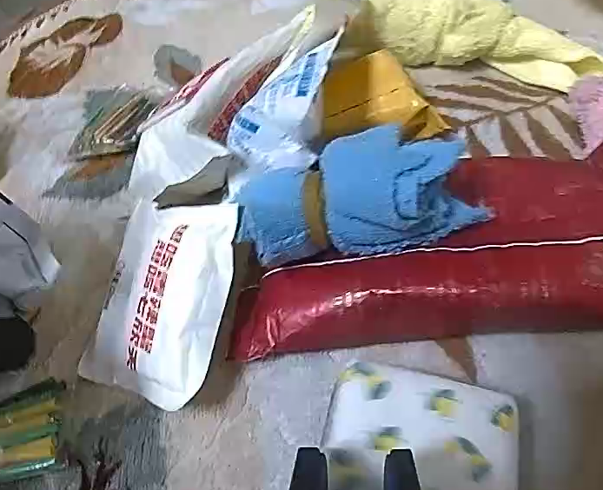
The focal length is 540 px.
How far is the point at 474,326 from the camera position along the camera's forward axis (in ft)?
0.571

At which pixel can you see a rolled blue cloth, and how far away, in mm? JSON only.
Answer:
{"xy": [361, 196], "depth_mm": 169}

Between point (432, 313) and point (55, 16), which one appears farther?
point (55, 16)

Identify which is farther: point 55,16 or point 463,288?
point 55,16

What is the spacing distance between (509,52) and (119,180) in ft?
0.704

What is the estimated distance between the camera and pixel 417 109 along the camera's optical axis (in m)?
0.217

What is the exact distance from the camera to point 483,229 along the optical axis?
0.177 m

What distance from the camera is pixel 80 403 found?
195 millimetres

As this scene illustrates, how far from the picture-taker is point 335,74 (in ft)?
0.791

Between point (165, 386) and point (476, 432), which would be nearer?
point (476, 432)

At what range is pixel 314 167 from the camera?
7.48 inches

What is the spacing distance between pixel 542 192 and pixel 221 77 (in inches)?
5.51

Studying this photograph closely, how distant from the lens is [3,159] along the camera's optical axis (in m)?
0.316

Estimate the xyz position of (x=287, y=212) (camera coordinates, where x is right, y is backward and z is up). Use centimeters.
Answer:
(-0.5, -17.4, 1.1)

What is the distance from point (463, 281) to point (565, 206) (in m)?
0.048

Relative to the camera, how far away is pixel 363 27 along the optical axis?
0.260 meters

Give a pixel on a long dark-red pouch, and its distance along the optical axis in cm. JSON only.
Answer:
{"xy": [492, 276], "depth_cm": 16.7}

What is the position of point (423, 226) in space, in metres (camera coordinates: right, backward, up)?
(0.040, -0.173, 0.007)

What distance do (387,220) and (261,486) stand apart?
95 mm
